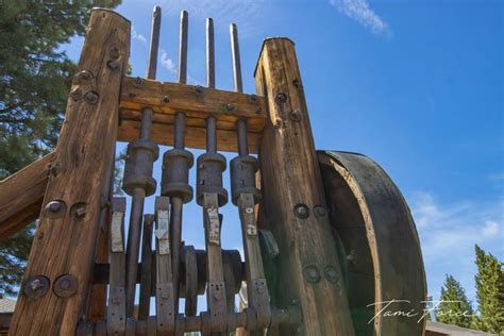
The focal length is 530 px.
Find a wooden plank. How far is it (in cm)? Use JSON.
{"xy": [191, 112], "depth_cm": 404.8}
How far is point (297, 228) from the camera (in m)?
3.492
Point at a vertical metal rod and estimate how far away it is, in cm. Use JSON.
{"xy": [139, 191], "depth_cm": 367.4}
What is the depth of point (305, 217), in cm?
354.1
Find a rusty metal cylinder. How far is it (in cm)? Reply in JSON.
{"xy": [140, 166], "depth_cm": 372.5}
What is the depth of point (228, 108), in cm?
408.1
